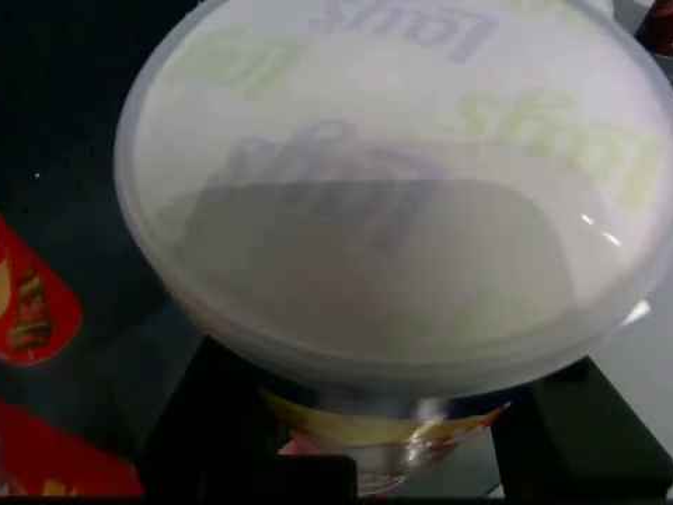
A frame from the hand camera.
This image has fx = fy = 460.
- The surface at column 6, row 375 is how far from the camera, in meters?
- 0.318 m, roughly.
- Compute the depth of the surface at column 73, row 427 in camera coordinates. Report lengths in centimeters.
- Roughly 29.8 cm.
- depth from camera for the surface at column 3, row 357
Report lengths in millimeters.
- Looks like 307 mm.
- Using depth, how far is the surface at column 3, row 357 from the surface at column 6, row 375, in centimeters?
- Straight line: 2.0 cm.
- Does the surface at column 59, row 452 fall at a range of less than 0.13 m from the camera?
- no
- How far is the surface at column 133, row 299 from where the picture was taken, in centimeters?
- Somewhere near 35.2 cm.
